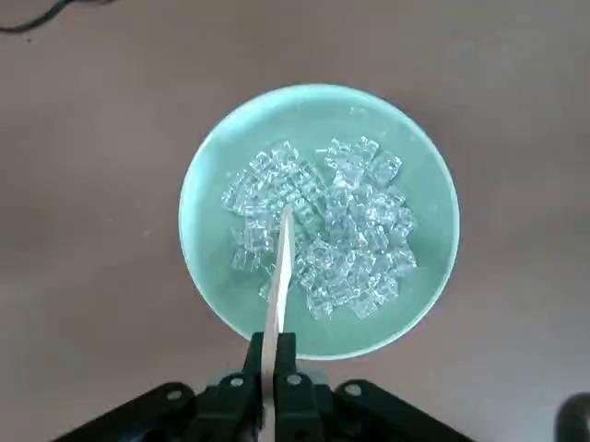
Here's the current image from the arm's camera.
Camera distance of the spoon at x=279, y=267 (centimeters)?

18.3

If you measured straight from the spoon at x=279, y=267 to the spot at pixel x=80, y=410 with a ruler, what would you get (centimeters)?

42.5

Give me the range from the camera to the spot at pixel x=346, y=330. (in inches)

11.1

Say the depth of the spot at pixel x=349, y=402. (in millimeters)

97

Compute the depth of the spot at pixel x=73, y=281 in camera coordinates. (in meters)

0.406

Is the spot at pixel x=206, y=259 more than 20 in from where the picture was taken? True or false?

false

